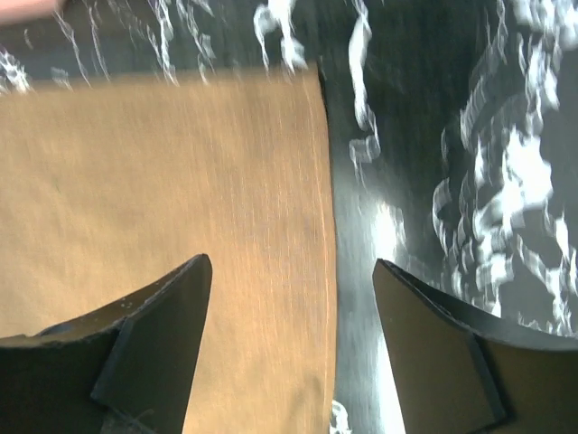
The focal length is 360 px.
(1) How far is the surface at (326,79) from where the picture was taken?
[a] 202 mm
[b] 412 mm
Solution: [a]
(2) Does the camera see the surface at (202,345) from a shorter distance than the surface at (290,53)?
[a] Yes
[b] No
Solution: [b]
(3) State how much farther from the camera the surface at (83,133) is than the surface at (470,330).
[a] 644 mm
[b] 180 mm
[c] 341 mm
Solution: [b]
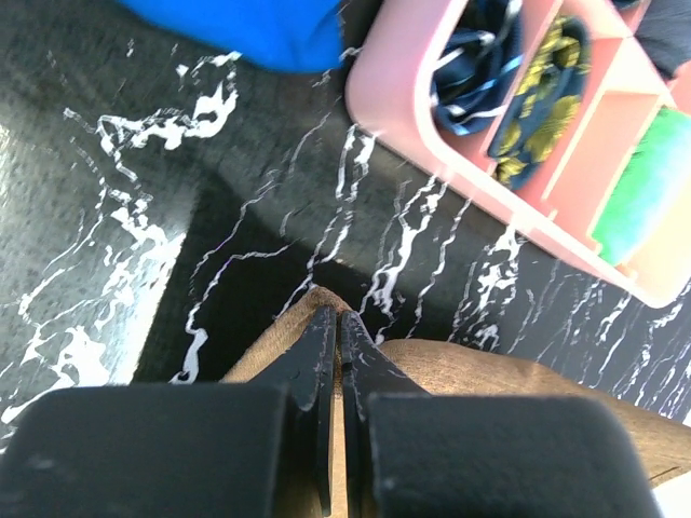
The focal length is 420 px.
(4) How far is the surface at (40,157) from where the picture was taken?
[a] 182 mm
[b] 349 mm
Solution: [a]
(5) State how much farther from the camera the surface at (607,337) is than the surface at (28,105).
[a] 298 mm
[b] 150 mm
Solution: [a]
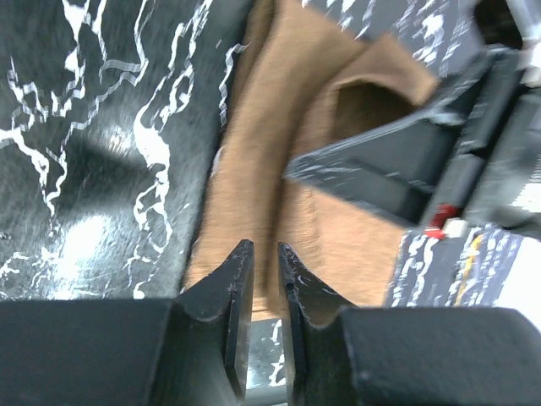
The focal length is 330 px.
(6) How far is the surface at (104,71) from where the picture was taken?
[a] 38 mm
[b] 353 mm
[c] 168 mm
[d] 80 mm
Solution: [c]
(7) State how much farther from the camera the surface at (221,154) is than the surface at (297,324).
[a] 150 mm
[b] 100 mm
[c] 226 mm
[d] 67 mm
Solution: [a]
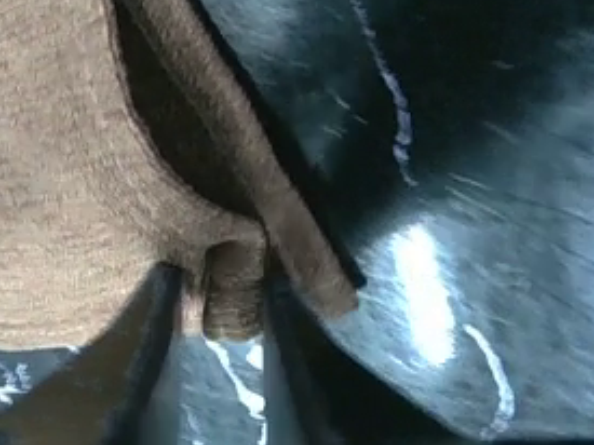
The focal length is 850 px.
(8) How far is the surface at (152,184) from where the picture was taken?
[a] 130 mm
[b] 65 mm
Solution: [a]
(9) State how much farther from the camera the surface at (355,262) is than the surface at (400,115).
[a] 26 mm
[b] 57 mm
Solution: [a]
